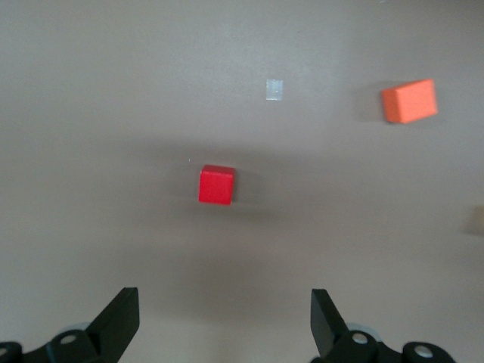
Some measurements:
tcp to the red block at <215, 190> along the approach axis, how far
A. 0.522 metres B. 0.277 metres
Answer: B
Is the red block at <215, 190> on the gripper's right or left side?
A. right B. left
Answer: B
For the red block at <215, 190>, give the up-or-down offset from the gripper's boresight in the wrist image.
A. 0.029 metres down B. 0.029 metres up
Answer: B
